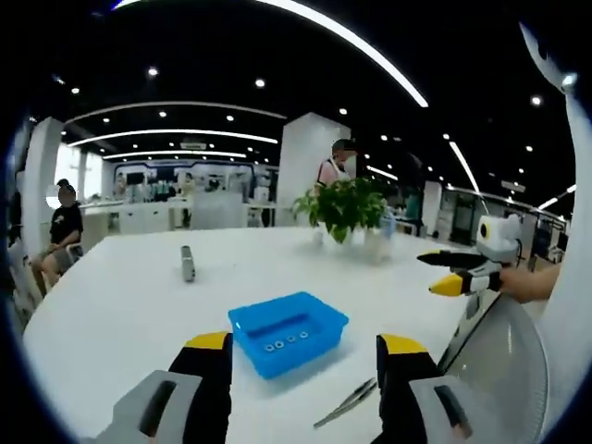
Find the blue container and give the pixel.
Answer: (319,319)
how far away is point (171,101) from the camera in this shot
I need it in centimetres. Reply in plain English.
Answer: It's about 228.0 centimeters away.
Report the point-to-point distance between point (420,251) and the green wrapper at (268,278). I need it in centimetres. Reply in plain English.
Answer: This photo doesn't show any green wrapper.
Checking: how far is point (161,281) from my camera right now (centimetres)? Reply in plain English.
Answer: It's 41.2 centimeters away.
